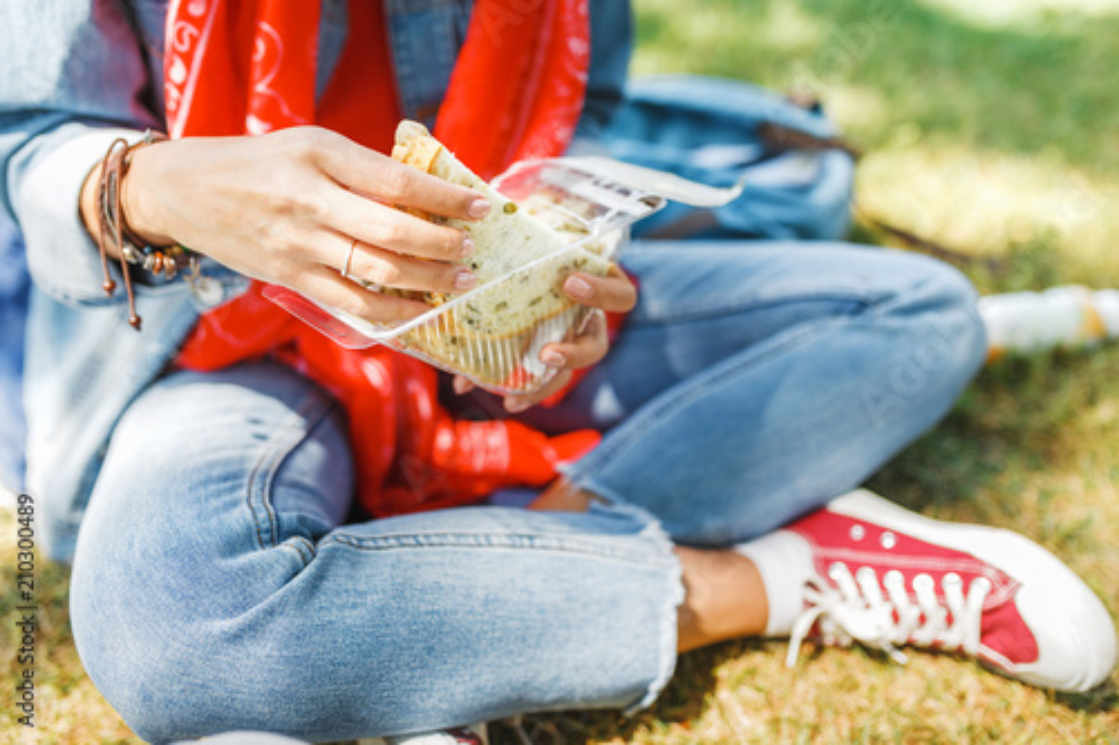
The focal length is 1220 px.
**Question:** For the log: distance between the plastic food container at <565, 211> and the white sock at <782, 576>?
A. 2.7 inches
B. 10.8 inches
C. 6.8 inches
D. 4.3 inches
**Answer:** B.

